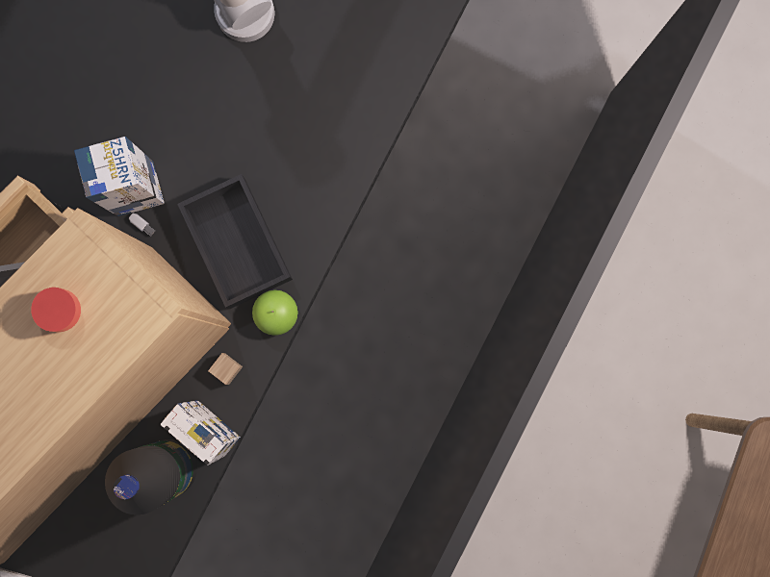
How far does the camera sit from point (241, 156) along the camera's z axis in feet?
6.20

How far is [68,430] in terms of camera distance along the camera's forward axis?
4.631 feet

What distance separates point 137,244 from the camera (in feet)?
5.52

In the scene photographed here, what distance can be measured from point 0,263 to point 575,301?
2.326 feet

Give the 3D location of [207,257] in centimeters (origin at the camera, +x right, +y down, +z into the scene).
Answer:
(-26.8, -4.7, 182.5)

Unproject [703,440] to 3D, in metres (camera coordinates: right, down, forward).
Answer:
(0.659, 0.316, 2.505)

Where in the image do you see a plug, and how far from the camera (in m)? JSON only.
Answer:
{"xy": [141, 224], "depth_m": 1.869}

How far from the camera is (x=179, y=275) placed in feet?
6.05

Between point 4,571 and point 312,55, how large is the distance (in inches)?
36.38

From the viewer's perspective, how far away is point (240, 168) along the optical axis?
1888mm

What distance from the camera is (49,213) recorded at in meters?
1.45

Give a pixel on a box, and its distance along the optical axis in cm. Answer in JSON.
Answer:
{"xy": [118, 176], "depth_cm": 168.1}

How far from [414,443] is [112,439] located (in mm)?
875

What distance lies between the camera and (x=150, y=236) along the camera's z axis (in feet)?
6.15

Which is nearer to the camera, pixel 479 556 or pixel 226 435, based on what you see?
pixel 226 435

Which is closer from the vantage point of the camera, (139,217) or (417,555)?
(417,555)

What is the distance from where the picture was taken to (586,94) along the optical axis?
100.59 inches

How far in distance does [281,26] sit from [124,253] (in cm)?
62.6

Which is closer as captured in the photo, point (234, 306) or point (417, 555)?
point (417, 555)
